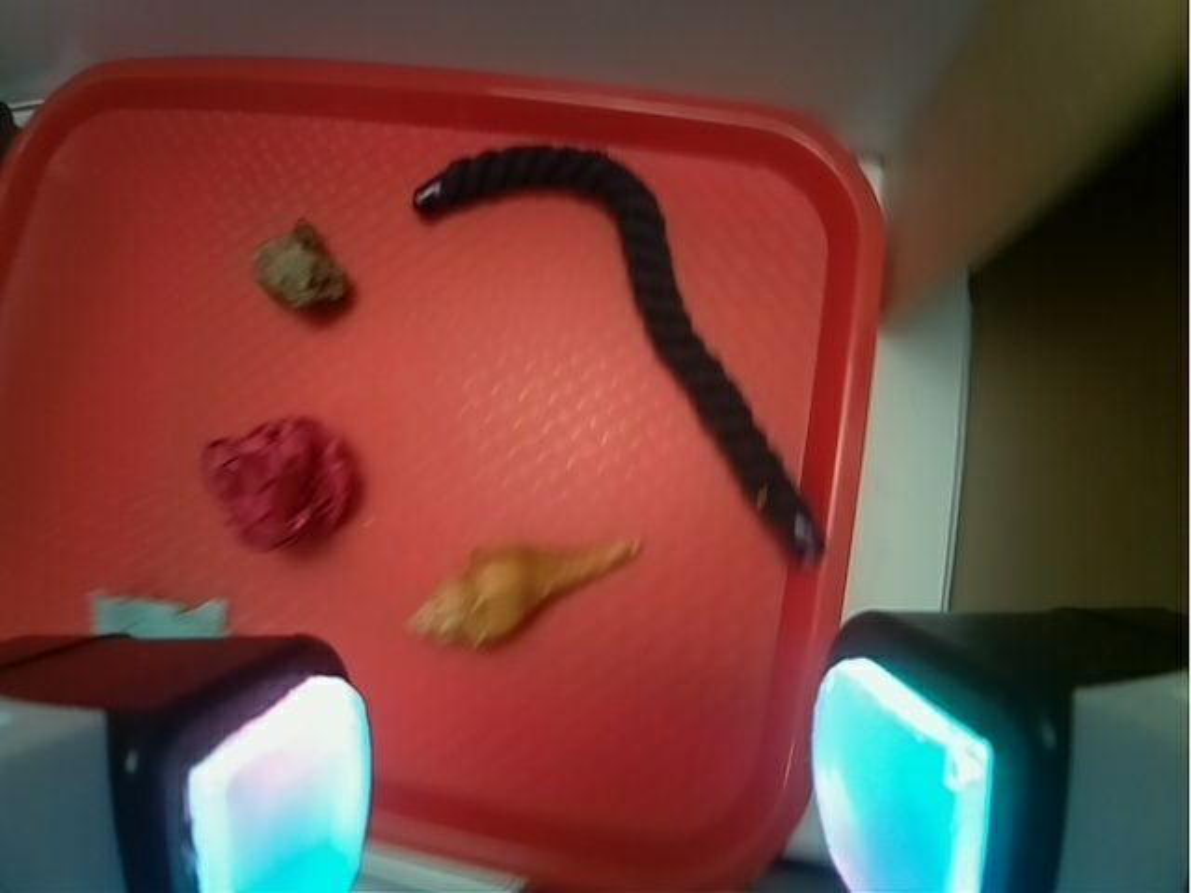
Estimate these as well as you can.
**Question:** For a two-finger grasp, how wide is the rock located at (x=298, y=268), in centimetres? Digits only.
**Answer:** 2.9

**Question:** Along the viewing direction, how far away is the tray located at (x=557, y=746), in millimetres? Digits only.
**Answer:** 227

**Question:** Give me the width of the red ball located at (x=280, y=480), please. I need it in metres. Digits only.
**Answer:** 0.050

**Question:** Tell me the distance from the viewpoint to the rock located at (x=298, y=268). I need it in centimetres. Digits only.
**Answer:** 22.7

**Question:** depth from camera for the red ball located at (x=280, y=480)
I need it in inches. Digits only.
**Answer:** 8.2

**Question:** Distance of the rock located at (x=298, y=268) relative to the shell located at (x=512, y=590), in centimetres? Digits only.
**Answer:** 14.3

